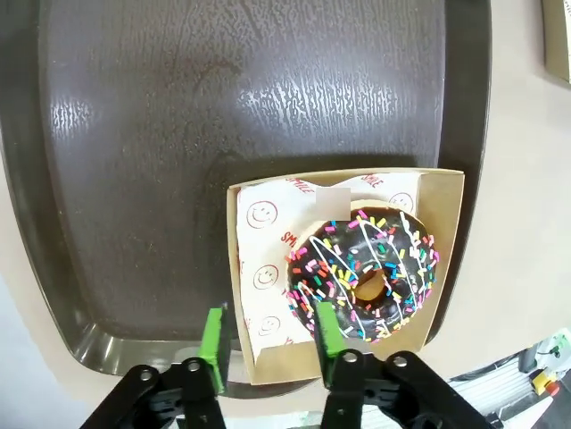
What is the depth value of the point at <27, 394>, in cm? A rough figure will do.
25 cm, roughly.

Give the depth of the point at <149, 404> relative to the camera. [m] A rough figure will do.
It's roughly 0.08 m from the lens.

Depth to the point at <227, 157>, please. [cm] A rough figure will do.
Somewhere near 18 cm.

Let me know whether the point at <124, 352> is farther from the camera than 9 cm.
Yes

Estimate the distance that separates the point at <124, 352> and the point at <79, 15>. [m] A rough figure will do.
roughly 0.24 m

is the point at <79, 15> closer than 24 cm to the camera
Yes

